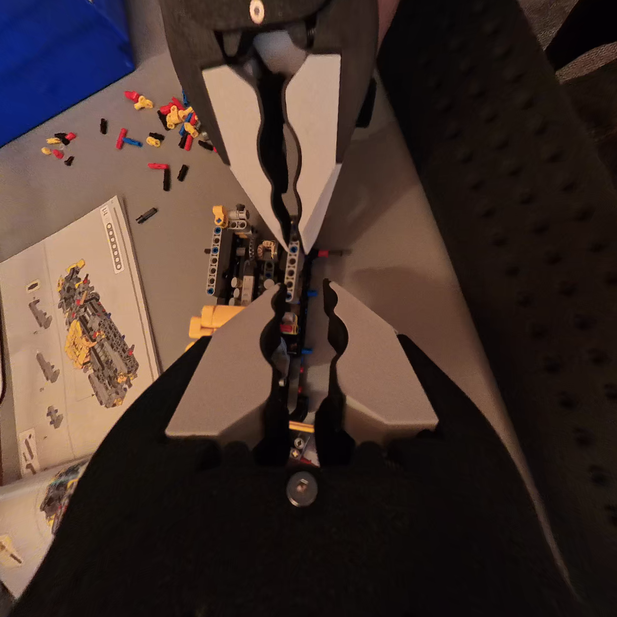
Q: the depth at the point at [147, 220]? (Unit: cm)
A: roughly 27.4 cm
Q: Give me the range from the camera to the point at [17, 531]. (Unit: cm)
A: roughly 22.3 cm
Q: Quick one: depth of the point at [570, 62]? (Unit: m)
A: roughly 0.316 m
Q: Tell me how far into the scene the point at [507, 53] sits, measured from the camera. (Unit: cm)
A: roughly 18.5 cm
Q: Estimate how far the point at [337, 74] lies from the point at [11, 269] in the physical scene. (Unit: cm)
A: roughly 42.8 cm
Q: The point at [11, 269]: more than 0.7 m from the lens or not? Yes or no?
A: no
